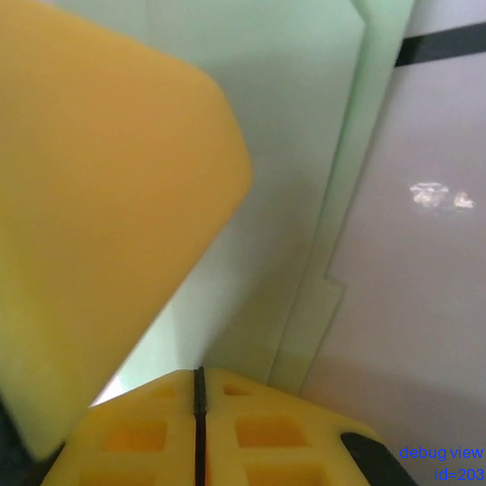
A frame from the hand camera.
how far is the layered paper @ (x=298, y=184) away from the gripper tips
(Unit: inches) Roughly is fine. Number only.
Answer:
2
